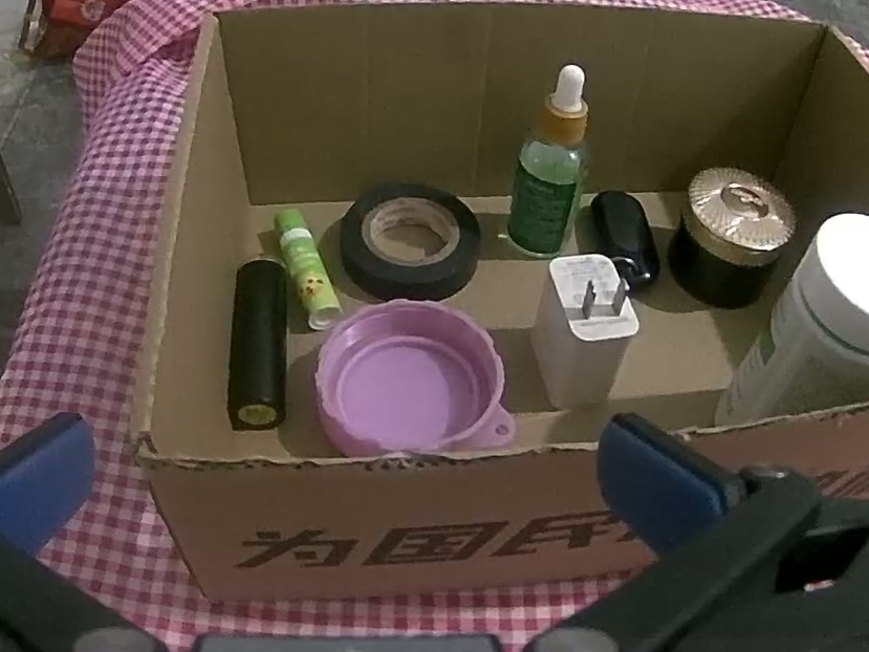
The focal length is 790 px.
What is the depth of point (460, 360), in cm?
32.1
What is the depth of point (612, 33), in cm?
34.4
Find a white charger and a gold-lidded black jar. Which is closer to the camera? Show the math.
White charger: pixel (584, 337), depth ≈ 28.2 cm
Gold-lidded black jar: pixel (734, 237), depth ≈ 32.4 cm
Depths: 28.2 < 32.4
Answer: white charger
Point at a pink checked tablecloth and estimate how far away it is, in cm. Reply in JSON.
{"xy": [89, 195], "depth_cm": 40.4}
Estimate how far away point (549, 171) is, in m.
0.34
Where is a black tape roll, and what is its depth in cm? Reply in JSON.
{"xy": [409, 242], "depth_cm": 37.6}
